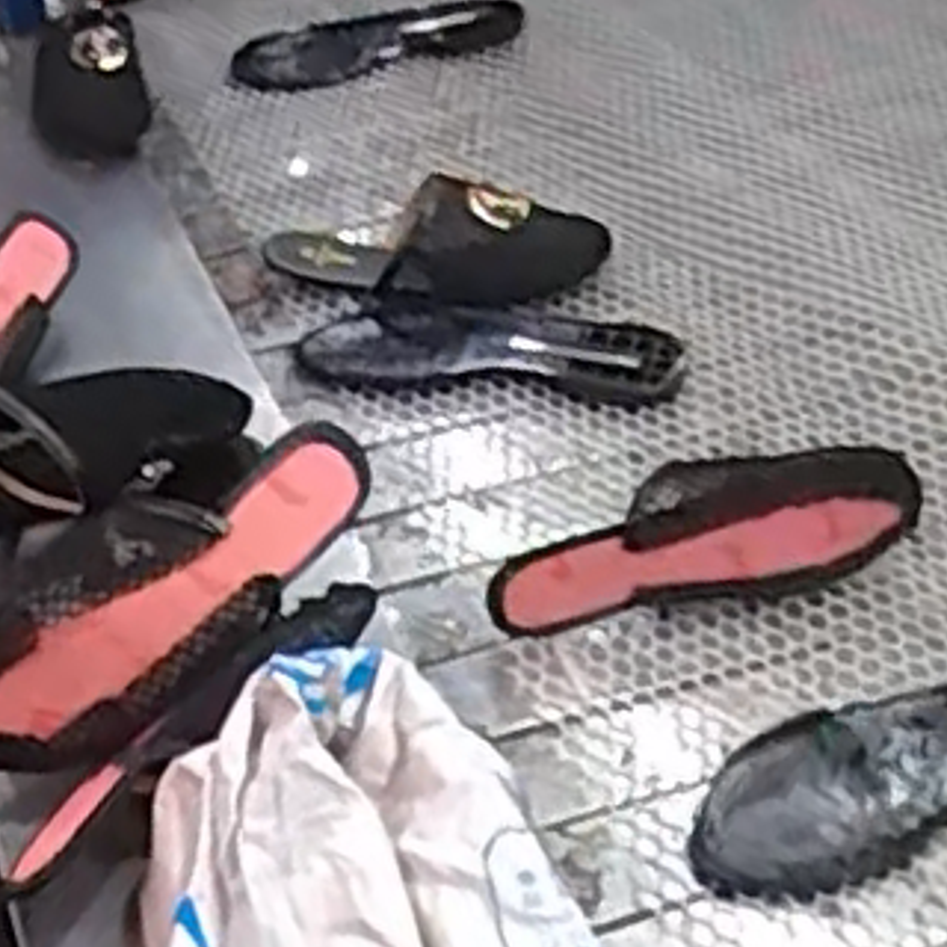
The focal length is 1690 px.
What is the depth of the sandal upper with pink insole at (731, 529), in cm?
93.7
